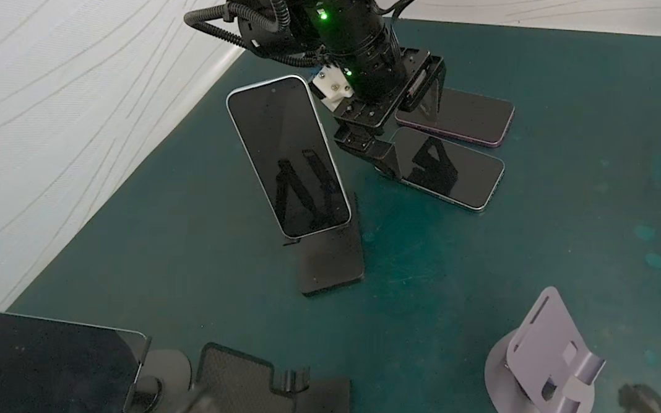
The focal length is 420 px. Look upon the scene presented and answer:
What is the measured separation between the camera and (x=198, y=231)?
0.554 m

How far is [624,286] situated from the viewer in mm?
335

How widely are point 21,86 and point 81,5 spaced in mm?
114

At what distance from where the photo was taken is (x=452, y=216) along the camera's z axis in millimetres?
439

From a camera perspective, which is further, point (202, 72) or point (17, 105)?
point (202, 72)

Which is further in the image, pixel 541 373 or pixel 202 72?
pixel 202 72

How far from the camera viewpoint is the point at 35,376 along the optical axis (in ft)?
1.229

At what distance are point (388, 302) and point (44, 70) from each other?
18.85 inches

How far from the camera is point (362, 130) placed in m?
0.403

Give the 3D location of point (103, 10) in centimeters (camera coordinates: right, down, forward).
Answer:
(-28.2, -23.9, 59.2)

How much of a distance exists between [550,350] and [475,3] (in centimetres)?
56.8

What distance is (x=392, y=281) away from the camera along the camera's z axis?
1.388ft

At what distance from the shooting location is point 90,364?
39.0 cm

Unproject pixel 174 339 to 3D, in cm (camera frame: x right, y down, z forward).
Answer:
(-15.1, 12.4, 47.9)

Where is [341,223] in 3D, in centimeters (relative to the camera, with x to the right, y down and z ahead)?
(1.5, 1.4, 42.7)

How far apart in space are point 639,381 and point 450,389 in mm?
151

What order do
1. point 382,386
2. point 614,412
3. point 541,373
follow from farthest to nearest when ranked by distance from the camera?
point 382,386, point 614,412, point 541,373

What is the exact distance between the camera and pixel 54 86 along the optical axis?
0.573 m

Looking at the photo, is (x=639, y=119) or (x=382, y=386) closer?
(x=382, y=386)

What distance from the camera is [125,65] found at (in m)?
0.634

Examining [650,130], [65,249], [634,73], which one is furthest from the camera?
[65,249]

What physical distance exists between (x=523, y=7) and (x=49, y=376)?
70.0 cm

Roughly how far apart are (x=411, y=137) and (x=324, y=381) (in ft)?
0.913
